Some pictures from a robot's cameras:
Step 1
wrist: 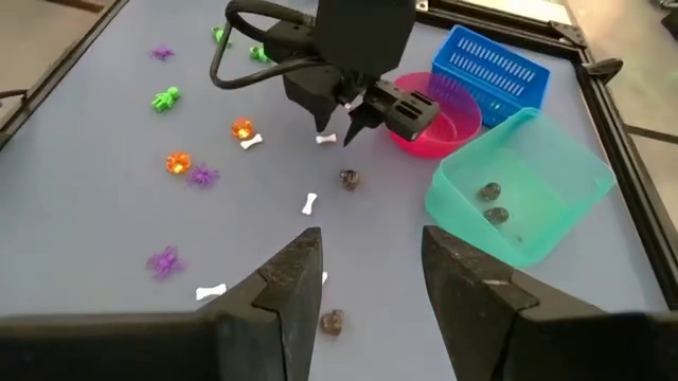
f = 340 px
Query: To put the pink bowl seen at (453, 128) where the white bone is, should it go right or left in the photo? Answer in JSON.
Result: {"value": "left"}
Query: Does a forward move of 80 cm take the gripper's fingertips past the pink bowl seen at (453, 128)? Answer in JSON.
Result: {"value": true}
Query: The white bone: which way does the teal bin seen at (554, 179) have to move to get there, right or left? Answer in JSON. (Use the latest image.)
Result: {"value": "left"}
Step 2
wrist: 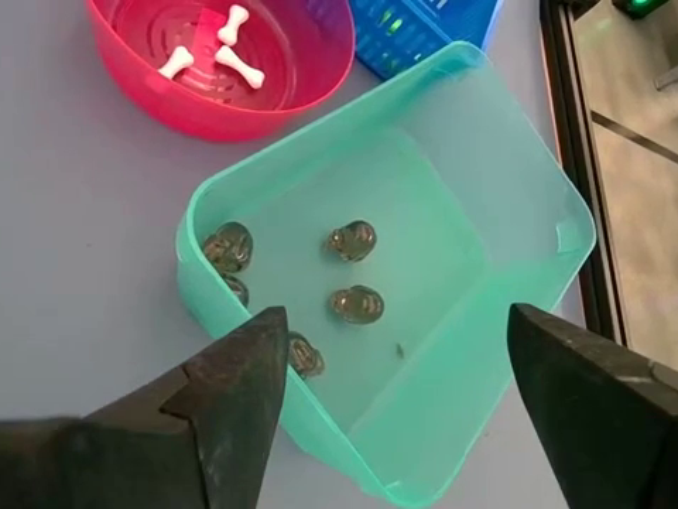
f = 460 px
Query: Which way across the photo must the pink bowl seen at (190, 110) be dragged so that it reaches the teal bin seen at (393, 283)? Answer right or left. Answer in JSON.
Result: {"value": "right"}
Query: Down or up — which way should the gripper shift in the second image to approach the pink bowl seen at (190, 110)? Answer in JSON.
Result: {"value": "up"}
